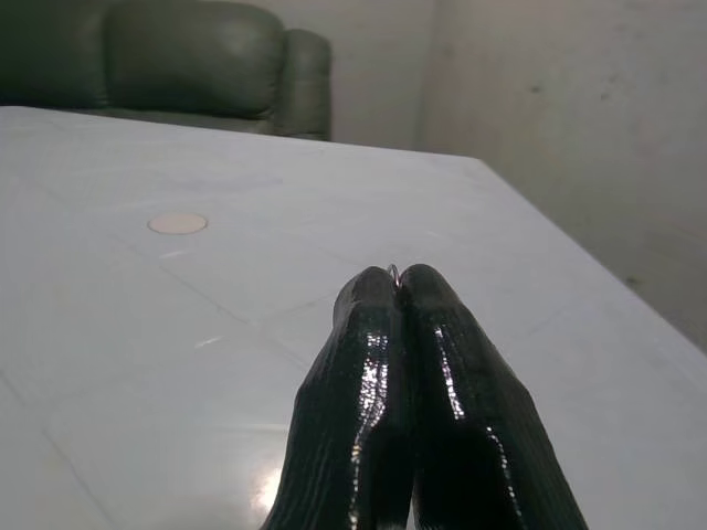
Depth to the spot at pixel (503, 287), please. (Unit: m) 0.357 m
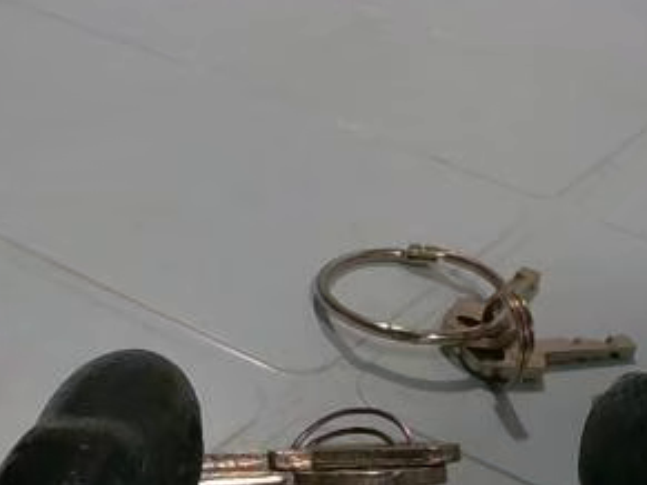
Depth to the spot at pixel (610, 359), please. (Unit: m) 0.193 m
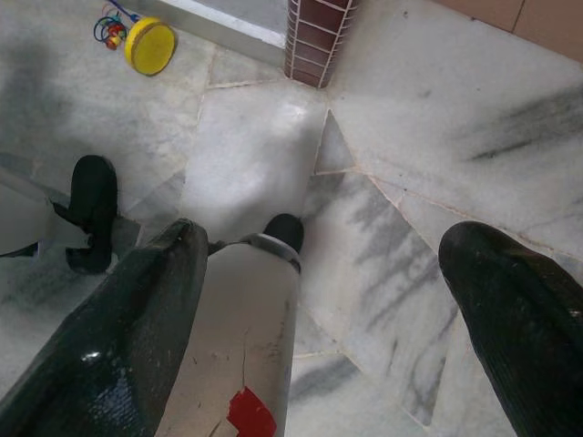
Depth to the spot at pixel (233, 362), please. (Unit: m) 0.123 m
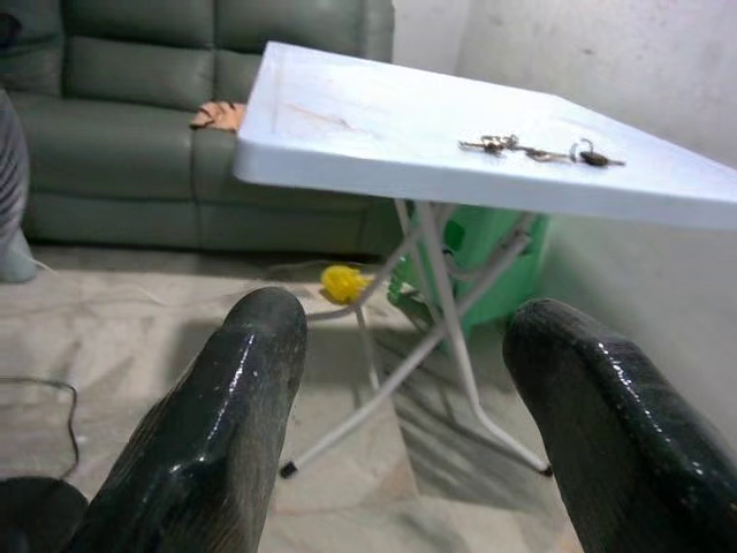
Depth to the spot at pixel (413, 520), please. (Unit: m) 0.907 m
